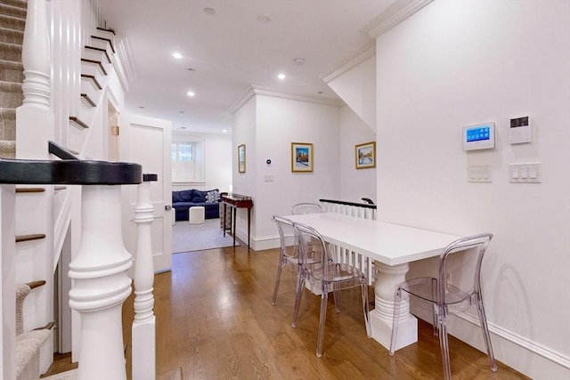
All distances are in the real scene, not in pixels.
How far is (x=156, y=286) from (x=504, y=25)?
12.3 feet

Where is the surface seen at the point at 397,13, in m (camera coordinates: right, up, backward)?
(1.01, 1.57, -2.35)

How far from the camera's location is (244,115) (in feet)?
16.2

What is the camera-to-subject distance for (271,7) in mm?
2385

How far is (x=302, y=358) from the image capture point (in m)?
1.76

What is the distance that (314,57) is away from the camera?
3.31 metres

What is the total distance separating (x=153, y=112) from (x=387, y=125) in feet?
17.9

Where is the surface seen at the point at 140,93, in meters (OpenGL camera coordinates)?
(-2.61, 1.73, -4.74)

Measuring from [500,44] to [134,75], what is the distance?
421 cm

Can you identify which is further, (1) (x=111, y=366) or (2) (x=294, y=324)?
(2) (x=294, y=324)

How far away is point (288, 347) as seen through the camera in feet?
6.15

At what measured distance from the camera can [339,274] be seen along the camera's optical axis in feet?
6.68

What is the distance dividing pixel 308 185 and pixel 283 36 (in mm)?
2533

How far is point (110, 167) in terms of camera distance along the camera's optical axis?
1.33ft

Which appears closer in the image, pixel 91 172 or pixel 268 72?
pixel 91 172

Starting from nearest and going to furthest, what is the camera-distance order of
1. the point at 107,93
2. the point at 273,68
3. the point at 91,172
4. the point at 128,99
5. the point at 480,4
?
1. the point at 91,172
2. the point at 480,4
3. the point at 107,93
4. the point at 273,68
5. the point at 128,99

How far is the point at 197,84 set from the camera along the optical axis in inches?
165

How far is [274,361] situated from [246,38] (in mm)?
3044

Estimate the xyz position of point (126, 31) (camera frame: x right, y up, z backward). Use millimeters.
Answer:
(-1670, 1665, -2762)

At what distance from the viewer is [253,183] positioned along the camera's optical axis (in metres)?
4.48

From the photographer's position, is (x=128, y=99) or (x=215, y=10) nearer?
(x=215, y=10)

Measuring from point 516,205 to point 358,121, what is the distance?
3223mm

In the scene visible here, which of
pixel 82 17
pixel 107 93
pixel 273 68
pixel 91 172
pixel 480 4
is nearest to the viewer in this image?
pixel 91 172
